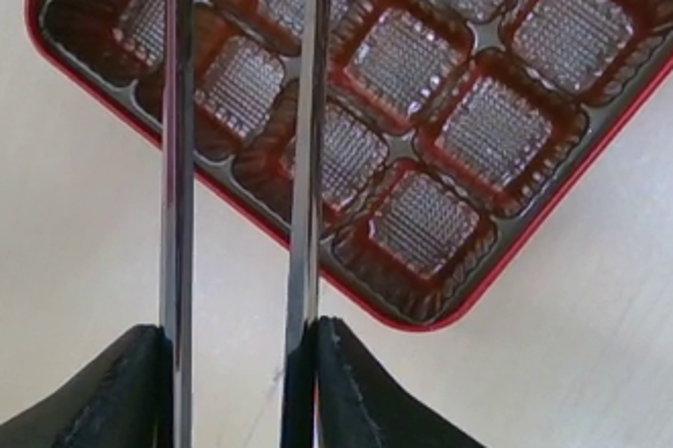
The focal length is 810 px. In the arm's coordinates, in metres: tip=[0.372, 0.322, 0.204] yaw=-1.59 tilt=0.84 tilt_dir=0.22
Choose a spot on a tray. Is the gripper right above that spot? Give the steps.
Tray: at (504, 31)
Spot straight below the gripper: (351, 268)
Offset right in the picture: about 0.049 m
Offset up in the picture: about 0.081 m
Picture right, in the arm's axes = (cos(yaw), sin(yaw)) = (cos(-1.59), sin(-1.59)) = (-0.019, -1.000)
Picture up, in the arm's axes = (-sin(yaw), cos(yaw)) = (1.000, -0.019)
Move = offset right * picture right + offset up * picture up = 0.049 * (-0.019, -1.000) + 0.081 * (1.000, -0.019) = (0.080, -0.051) m
Goal = tip + move = (0.372, 0.322) + (0.080, -0.051) = (0.452, 0.271) m
Length of the move = sqrt(0.080^2 + (-0.051)^2) = 0.095 m
Lined up (within 0.02 m)? 0.095 >= 0.02, so no
